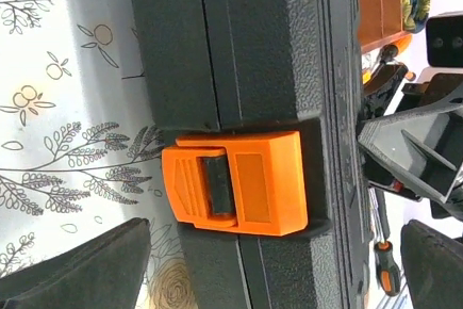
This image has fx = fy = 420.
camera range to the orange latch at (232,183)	15.0 centimetres
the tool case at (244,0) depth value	13.2 centimetres
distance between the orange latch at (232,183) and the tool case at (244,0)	6.2 centimetres
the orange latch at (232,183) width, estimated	3.7 centimetres
